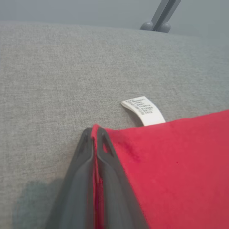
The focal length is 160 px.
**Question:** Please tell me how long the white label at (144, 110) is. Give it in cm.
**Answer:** 3.1 cm

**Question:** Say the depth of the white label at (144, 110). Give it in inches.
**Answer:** 5.0 in

